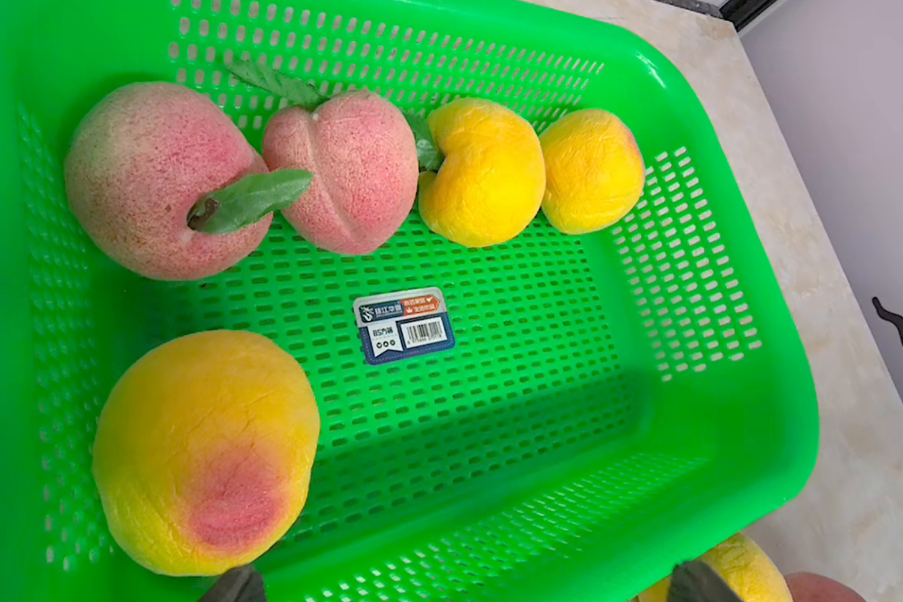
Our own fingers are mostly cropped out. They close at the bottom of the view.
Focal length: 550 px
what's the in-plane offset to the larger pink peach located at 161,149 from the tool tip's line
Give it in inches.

4.1 inches left and 1.6 inches up.

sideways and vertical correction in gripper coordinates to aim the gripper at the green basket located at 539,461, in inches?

1.8 inches right and 5.4 inches down.

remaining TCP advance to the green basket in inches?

About 7.0 inches.

